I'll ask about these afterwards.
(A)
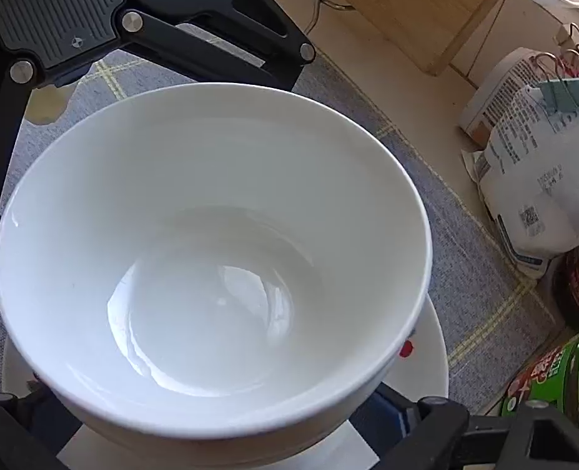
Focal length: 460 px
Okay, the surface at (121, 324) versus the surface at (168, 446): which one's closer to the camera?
The surface at (168, 446)

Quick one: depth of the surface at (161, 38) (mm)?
137 mm

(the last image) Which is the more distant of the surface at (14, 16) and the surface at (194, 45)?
The surface at (194, 45)

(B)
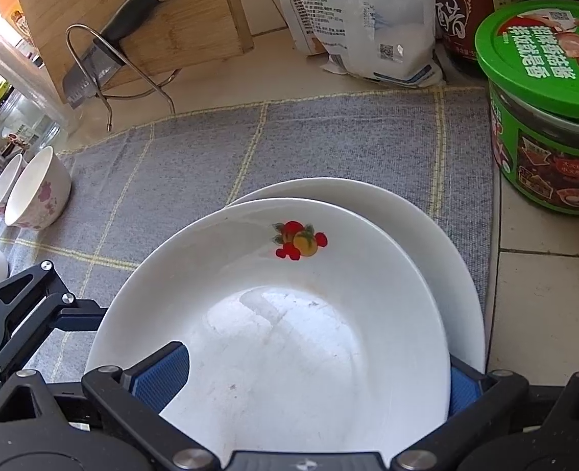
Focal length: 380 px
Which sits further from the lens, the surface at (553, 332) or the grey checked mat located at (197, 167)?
The grey checked mat located at (197, 167)

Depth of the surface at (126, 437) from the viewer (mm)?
65 mm

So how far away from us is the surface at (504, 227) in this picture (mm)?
177 mm

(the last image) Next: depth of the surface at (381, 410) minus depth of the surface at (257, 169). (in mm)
-155 mm

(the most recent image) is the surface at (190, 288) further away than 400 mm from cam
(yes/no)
No

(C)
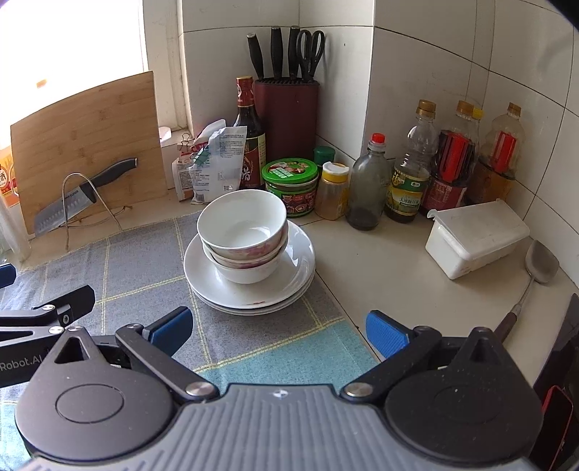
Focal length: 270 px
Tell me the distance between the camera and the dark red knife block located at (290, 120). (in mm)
483 mm

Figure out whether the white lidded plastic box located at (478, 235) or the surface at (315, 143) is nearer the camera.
The white lidded plastic box located at (478, 235)

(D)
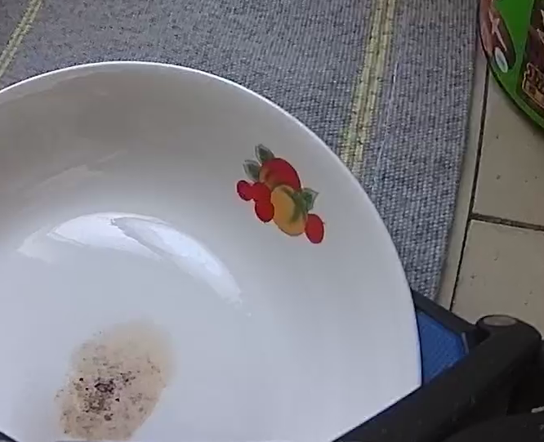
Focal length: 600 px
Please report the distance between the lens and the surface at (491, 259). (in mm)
160 mm

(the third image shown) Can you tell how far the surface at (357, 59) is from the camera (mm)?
346 mm

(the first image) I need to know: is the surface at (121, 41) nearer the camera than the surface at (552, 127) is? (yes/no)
Yes

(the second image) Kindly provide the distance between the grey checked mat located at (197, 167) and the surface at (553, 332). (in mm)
284 mm

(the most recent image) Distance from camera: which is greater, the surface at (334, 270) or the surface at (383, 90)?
The surface at (383, 90)

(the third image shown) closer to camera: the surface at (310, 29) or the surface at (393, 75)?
The surface at (393, 75)

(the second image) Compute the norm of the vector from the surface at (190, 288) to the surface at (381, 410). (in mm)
106 mm

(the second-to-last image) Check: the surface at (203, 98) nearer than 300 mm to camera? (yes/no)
No

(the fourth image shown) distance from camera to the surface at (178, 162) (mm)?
162 mm

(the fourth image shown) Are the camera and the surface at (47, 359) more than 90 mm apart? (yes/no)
Yes

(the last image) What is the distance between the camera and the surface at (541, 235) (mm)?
159 mm

